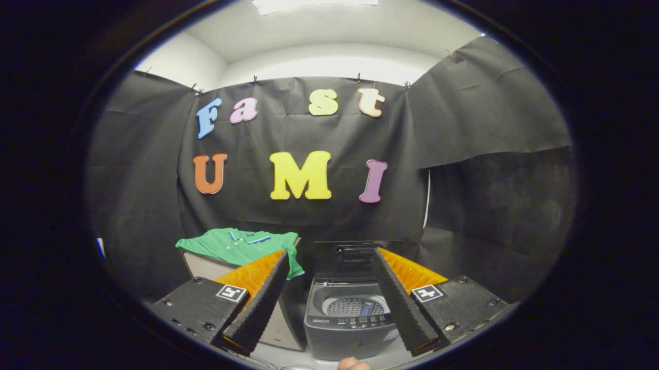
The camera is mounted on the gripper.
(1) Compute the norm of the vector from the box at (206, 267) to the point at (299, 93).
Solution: About 47.5 in.
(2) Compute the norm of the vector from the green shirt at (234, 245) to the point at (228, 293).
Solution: About 20.5 in.
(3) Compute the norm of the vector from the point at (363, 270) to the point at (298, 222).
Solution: About 21.9 in.
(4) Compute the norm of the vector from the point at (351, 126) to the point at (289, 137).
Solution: About 15.9 in.
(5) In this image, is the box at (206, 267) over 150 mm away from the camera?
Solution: Yep.
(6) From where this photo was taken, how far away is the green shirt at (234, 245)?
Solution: About 18.6 in.
